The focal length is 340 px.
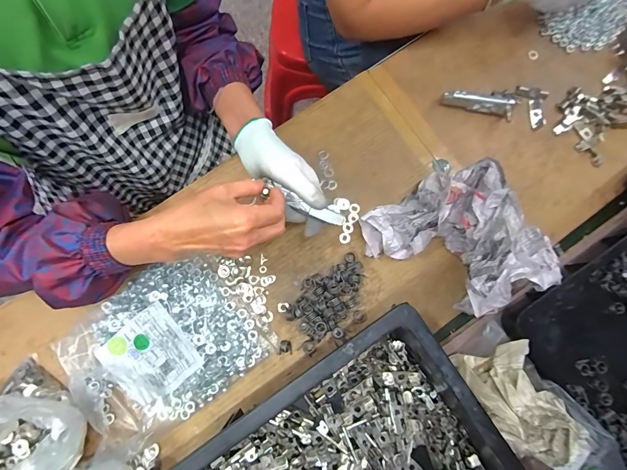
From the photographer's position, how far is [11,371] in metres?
0.424

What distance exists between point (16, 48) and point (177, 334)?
321mm

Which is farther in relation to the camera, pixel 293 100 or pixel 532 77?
pixel 293 100

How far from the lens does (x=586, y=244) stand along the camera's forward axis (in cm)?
46.2

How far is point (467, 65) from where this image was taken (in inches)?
20.19

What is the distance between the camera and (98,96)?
0.343 m

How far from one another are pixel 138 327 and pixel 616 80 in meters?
0.757

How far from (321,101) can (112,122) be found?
10.80 inches

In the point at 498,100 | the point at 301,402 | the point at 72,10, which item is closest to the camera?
the point at 72,10

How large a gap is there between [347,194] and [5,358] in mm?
491

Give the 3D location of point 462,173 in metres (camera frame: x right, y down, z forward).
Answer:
(0.196, -0.081, 0.442)

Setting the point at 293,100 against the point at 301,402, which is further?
the point at 293,100

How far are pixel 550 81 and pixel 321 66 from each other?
414 mm

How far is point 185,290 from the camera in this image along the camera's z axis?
0.439m

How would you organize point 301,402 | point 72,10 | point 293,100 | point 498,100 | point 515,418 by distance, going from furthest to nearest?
point 293,100
point 498,100
point 301,402
point 515,418
point 72,10

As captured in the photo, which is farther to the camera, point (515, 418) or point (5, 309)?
point (5, 309)

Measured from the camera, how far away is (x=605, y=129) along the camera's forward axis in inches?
19.35

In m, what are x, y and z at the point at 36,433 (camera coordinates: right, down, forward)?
(-0.337, 0.241, 0.410)

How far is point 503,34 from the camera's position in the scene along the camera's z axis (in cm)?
51.7

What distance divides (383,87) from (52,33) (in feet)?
1.283

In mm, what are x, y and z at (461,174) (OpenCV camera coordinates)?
(194, -80, 442)

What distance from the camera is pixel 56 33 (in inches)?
12.32

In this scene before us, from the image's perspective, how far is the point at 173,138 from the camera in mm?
500
